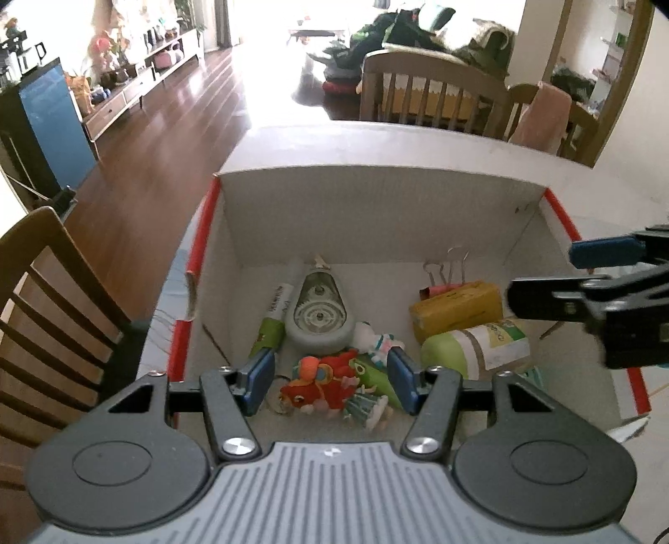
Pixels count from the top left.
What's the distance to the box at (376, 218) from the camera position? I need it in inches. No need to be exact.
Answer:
I'd estimate 10 in.
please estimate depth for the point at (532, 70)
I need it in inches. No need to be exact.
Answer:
55 in.
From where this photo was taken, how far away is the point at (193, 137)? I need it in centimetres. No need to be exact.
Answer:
Somewhere near 185 cm.
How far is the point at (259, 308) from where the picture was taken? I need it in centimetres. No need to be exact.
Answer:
26 cm.
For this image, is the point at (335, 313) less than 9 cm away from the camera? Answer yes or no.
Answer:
No.
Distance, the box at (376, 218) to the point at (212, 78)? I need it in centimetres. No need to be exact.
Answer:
That's roughly 328 cm.
